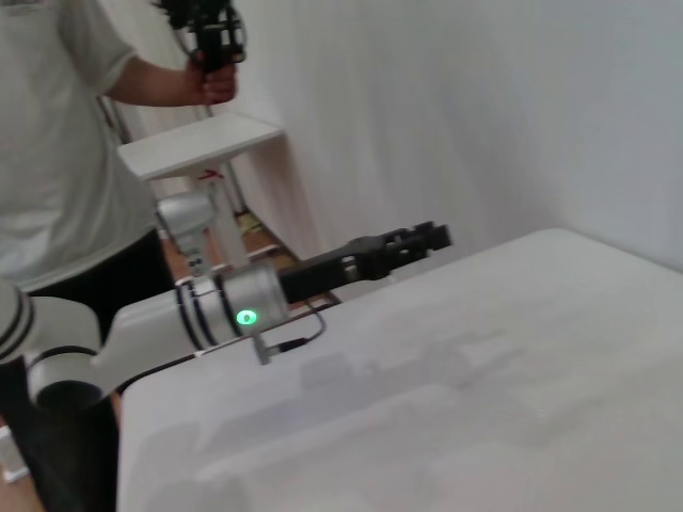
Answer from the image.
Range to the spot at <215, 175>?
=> 233.6 centimeters
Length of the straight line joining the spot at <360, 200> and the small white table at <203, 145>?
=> 84.2 centimeters
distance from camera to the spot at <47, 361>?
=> 48.7 centimeters
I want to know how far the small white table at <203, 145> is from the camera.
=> 229.5 centimeters
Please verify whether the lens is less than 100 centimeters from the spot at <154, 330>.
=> yes
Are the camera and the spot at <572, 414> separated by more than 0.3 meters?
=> yes
